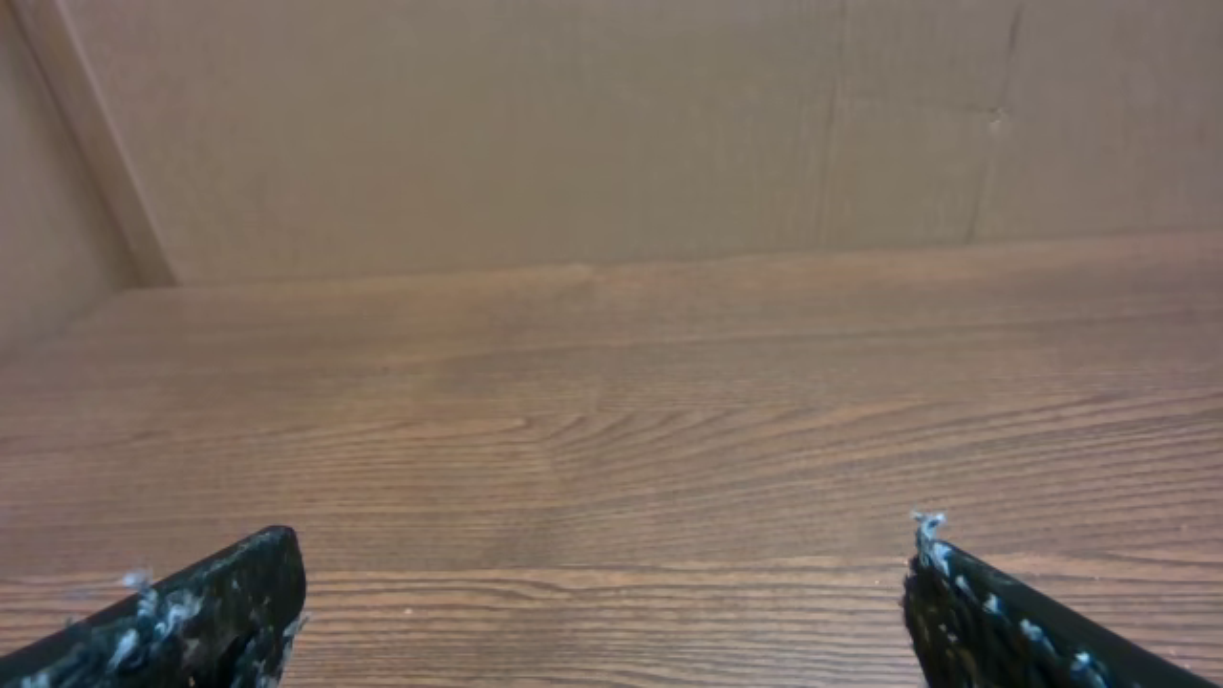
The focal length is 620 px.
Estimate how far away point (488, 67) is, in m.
0.54
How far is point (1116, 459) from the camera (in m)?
0.33
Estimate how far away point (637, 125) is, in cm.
56.2
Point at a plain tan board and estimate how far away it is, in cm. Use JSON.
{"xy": [364, 136], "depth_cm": 57.6}
